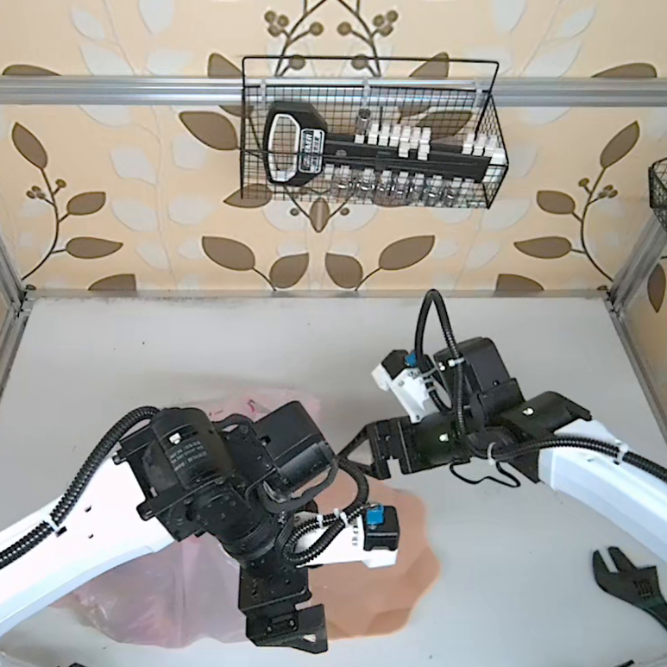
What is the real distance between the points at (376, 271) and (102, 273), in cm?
53.3
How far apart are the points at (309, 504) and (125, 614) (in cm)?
38.6
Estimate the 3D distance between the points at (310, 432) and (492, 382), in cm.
26.4
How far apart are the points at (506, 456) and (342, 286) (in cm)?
69.9
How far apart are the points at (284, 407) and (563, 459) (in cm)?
26.2
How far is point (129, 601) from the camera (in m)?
0.764
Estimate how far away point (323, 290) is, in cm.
126.1
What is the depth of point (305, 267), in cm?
122.2
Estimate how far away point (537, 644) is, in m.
0.915
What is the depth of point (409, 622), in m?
0.797
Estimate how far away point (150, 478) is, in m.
0.430
